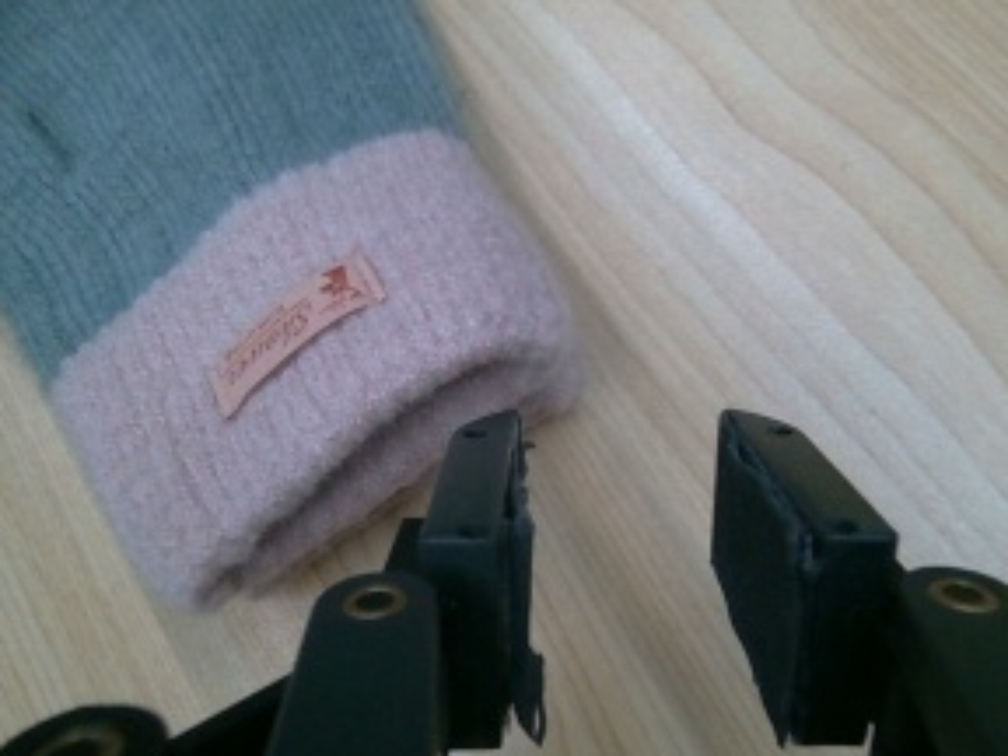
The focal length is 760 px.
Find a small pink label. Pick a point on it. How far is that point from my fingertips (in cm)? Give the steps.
Where the fingertips would meet: pixel (615, 464), depth ~ 11.2 cm
Small pink label: pixel (341, 288), depth ~ 11.9 cm
Ahead = object depth - fingertip depth = 11.9 - 11.2 = 0.7 cm
Right of the fingertips ~ -4.2 cm
Down from the fingertips ~ -2.7 cm
Straight-line distance = sqrt(ahead**2 + right**2 + down**2) = sqrt(0.7**2 + (-4.2)**2 + (-2.7)**2) = 5.0 cm
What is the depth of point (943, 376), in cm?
15.0
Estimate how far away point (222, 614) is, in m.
0.146
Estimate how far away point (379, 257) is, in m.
0.122
